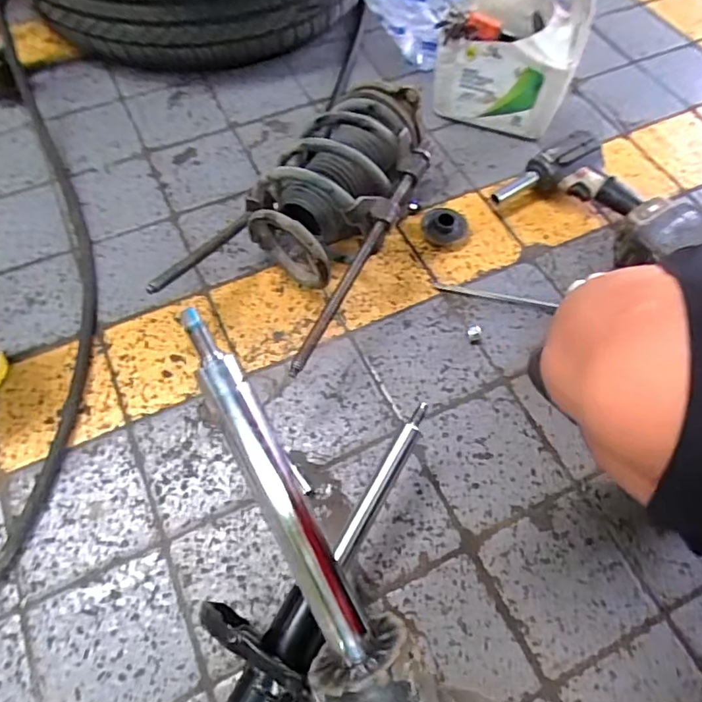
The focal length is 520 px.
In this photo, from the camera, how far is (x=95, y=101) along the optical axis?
3.316ft

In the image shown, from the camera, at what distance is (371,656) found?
27.4 centimetres

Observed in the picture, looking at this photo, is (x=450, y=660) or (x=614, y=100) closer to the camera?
(x=450, y=660)

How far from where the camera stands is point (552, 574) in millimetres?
573

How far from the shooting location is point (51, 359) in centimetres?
70.0

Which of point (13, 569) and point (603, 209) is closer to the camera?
point (13, 569)

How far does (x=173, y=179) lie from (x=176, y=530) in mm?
583

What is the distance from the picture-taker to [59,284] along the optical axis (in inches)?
30.10

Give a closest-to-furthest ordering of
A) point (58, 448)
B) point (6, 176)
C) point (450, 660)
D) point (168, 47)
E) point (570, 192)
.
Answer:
point (450, 660)
point (58, 448)
point (570, 192)
point (6, 176)
point (168, 47)

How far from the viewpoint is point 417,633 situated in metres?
0.543

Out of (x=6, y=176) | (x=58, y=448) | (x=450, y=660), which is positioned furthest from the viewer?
(x=6, y=176)

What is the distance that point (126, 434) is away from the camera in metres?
0.644

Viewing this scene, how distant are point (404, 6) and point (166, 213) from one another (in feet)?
1.862

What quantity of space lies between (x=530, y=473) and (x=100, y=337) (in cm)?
59.5

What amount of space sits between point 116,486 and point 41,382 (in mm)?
191

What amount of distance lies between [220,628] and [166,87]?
0.999 m

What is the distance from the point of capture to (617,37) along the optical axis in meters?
1.032

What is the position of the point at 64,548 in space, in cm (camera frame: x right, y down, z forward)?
(-32.2, 22.2, 57.7)

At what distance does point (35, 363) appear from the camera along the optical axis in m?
0.696

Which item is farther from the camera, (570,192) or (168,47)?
(168,47)

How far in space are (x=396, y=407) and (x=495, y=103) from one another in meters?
0.552

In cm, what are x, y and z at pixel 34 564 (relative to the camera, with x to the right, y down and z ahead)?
(-35.2, 23.7, 56.9)

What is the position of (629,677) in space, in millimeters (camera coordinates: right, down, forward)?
(286, 336, 528)
